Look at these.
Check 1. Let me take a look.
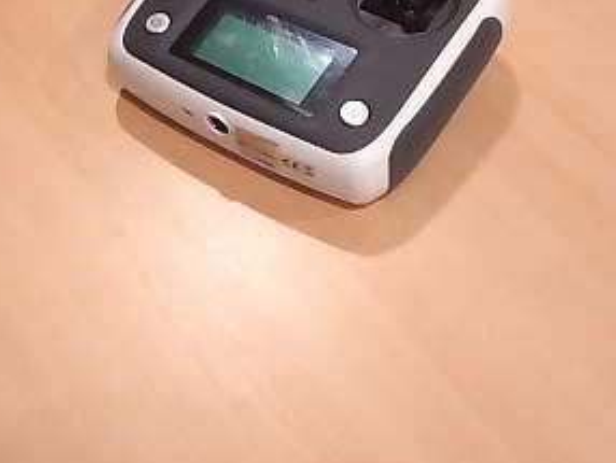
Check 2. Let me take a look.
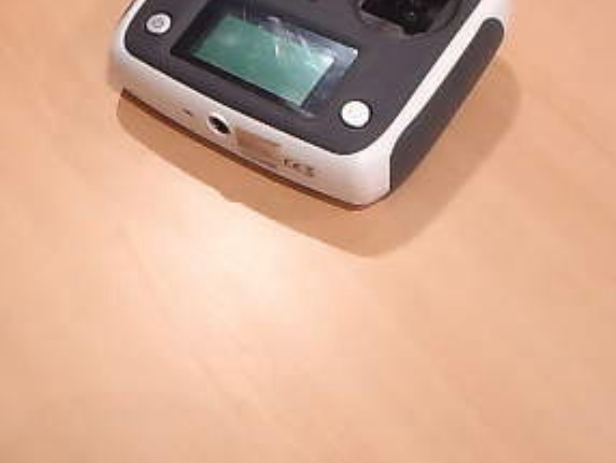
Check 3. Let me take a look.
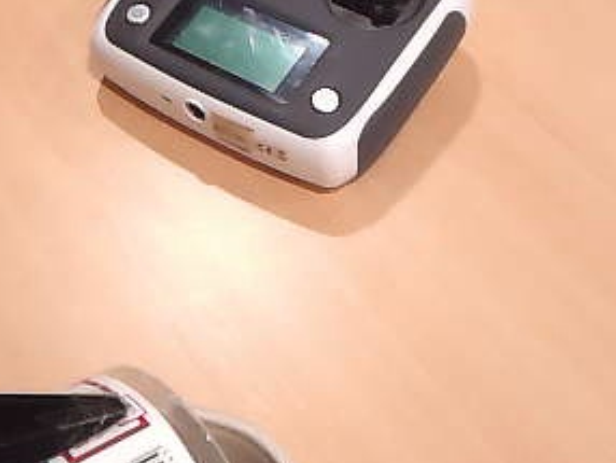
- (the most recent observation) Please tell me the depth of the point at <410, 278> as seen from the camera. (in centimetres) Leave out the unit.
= 47
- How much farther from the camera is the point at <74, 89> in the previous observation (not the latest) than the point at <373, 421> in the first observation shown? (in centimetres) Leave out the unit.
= 11
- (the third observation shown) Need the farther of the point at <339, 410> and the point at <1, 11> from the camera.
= point at <1, 11>
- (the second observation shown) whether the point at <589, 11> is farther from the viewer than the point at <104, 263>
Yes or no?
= yes
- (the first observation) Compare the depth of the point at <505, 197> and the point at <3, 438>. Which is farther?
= point at <505, 197>
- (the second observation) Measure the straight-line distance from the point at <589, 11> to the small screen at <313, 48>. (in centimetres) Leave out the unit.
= 17
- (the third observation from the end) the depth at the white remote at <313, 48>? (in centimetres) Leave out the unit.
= 47
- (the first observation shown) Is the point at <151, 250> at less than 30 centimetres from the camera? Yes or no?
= no
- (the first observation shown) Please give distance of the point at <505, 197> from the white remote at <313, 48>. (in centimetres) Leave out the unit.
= 12
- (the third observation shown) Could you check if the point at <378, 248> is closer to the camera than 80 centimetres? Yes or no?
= yes
